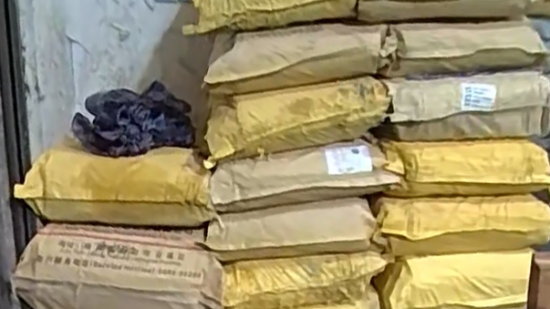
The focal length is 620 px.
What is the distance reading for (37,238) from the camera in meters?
1.361

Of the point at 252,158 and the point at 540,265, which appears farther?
the point at 252,158

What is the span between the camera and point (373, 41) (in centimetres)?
133.3

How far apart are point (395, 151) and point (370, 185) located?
0.096m

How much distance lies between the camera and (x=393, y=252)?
144.3cm

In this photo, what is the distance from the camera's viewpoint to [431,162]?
1.400m

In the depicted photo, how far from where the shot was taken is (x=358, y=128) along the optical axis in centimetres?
137.7

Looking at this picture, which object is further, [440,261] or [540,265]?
[440,261]

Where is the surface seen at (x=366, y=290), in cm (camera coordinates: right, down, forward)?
(21.7, 32.3, 147.8)

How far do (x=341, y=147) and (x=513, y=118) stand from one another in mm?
412

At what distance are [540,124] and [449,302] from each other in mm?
471

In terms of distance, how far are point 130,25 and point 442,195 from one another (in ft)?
3.082

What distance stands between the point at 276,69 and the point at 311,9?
201mm

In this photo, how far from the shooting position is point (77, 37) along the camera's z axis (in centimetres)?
169.1

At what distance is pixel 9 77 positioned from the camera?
51.64 inches

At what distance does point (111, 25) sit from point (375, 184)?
84.5cm

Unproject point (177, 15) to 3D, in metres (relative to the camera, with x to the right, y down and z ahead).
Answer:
(-0.258, -0.366, 1.649)

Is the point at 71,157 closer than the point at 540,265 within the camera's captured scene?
No

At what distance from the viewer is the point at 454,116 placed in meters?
1.387

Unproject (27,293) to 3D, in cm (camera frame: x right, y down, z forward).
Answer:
(-54.4, 30.5, 138.1)

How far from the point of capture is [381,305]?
4.852ft
